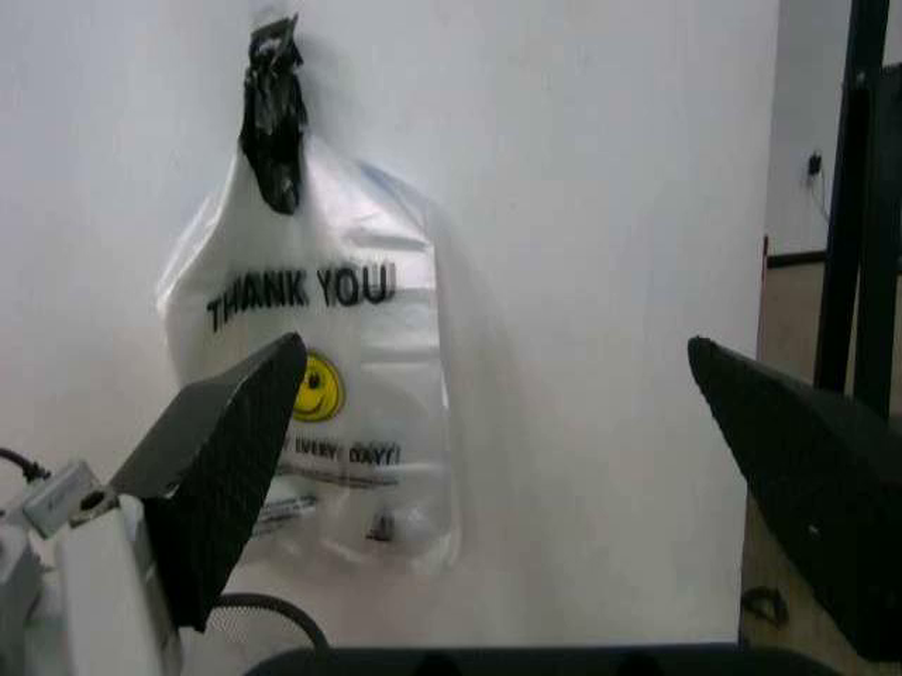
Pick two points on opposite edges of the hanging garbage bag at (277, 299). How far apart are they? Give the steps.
Actual span ≈ 26.7 cm
Opposite edges: (160, 310), (435, 285)
Apparent span = √((435 - 160)² + (310 - 285)²) = 276 px
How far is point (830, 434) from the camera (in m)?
0.08
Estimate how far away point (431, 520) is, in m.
0.49
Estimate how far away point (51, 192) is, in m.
0.52
